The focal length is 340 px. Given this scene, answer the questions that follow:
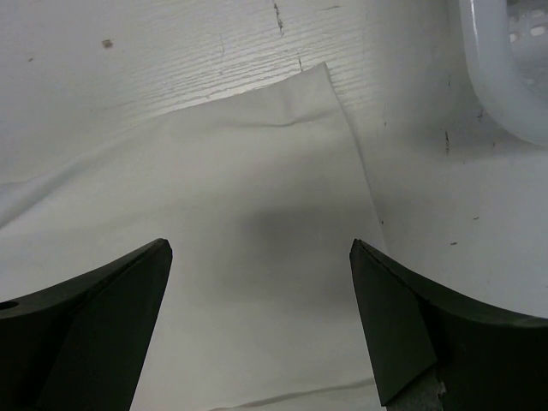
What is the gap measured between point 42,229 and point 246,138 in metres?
0.17

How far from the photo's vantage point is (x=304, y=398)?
269 mm

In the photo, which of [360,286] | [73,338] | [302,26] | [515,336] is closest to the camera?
[515,336]

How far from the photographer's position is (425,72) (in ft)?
0.67

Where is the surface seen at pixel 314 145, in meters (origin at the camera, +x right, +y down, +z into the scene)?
(0.026, -0.043, 0.220)

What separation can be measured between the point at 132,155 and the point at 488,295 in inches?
10.59

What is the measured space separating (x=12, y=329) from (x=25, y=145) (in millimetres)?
227

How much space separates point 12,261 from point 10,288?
0.02m

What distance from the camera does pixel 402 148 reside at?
0.22 meters

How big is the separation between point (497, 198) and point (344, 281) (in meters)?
0.12

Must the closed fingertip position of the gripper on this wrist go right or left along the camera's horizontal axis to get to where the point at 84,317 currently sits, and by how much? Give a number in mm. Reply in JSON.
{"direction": "left", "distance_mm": 41}

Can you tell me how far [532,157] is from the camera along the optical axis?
211 mm

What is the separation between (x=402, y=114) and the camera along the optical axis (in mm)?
211

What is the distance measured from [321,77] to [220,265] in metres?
0.15

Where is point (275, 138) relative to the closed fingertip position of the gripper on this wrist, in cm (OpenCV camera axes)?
(0.7, -6.4, 7.1)

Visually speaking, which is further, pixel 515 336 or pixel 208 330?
pixel 208 330

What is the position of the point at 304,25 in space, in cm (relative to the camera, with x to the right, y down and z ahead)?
(1.8, -11.3, 20.2)

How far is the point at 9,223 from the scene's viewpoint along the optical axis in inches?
9.85

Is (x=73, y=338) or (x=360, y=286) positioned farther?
(x=360, y=286)

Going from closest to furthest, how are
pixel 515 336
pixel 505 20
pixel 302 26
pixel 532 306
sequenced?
pixel 515 336 → pixel 505 20 → pixel 302 26 → pixel 532 306

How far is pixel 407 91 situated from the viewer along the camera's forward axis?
207mm

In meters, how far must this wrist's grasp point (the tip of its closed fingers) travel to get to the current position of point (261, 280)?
0.10

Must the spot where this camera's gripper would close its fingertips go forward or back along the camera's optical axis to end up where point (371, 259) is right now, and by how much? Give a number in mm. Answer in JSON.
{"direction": "back", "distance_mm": 28}

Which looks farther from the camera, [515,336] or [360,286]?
[360,286]

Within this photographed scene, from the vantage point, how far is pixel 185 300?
0.837 ft

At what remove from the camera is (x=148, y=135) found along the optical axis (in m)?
0.23

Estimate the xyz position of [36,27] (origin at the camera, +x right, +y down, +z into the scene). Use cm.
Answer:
(-15.4, -11.8, 21.4)
